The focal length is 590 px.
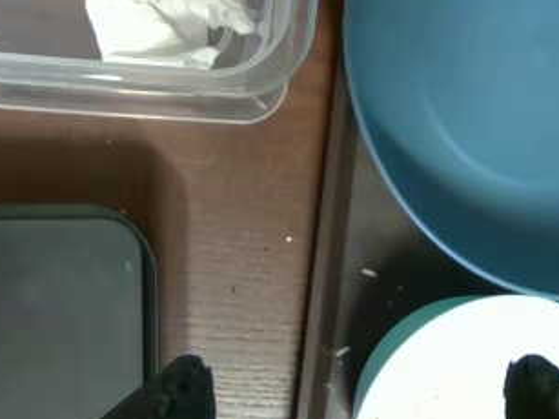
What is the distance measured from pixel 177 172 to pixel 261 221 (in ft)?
0.13

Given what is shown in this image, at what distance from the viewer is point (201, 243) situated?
0.25 metres

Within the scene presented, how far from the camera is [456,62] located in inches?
9.92

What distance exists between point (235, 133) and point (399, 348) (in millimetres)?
109

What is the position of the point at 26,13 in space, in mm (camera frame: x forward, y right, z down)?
(236, -96, -75)

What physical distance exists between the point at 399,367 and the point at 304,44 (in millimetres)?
140

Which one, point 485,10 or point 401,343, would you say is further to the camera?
point 485,10

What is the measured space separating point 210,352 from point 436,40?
0.542 feet

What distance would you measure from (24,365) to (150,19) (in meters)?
0.14

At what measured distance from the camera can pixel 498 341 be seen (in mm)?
240

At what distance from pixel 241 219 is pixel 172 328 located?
0.05 metres

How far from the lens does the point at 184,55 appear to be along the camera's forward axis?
0.746ft

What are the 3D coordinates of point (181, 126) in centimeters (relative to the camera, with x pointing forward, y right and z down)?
(24.7, -3.9, -3.4)

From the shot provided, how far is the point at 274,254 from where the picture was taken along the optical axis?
0.26 m

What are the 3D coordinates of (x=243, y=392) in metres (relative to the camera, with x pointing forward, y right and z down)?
(0.260, -0.015, 0.078)

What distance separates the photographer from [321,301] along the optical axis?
0.26 metres

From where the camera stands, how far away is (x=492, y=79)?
254 mm

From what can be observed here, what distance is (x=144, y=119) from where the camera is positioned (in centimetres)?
24.6

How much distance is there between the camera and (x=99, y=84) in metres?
0.24
